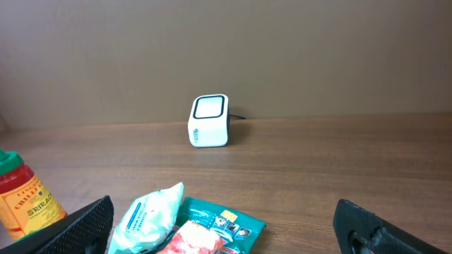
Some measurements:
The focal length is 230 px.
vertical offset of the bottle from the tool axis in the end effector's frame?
Down by 13.2 centimetres
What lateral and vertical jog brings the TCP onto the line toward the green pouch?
Right by 1.8 centimetres, down by 16.8 centimetres
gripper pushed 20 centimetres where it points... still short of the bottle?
Nope
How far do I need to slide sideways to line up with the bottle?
Left by 22.8 centimetres
